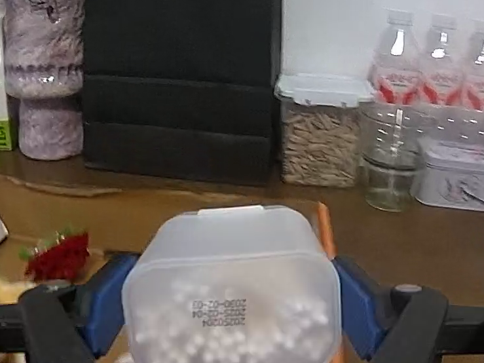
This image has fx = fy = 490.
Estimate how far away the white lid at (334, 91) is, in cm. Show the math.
Actual size ≈ 11.7 cm
Edges: (276, 87), (372, 94)
Size in the image = √((372 - 276)² + (94 - 87)²) = 96 px
Depth = focal length × actual size / size in the image = 490 × 11.7 / 96 = 59.7 cm
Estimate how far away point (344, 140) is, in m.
0.582
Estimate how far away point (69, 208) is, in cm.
42.7
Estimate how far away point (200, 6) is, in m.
0.564
